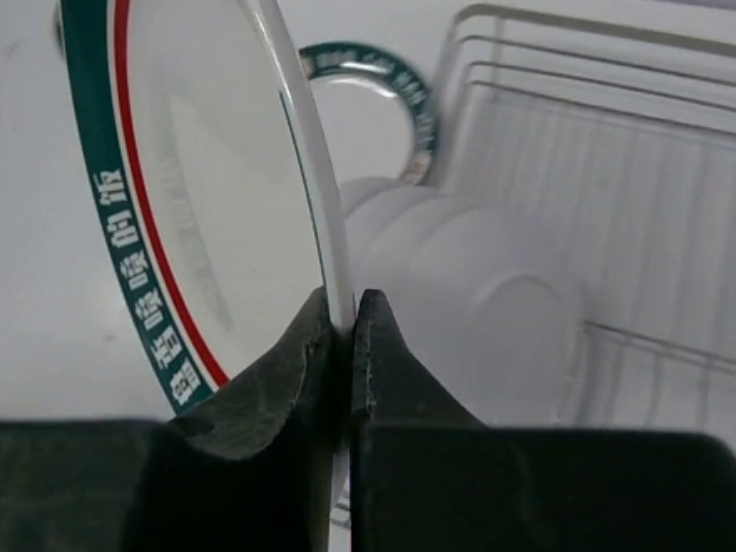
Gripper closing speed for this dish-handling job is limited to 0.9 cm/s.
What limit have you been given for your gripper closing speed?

0.9 cm/s

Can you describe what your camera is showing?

Dark gripper fingers are pinching the edge of an upright dish, with more white dishes and a wire rack behind it on a pale surface.

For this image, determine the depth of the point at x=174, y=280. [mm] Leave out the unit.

254

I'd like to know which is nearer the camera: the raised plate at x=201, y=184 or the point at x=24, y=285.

raised plate at x=201, y=184

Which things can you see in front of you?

I can see a plate with a green and red rim held in dark gripper fingers, another green-rimmed dish, a row of white dishes, and a white wire rack.

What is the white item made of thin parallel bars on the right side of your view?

It looks like a white wire rack, such as a dish rack.

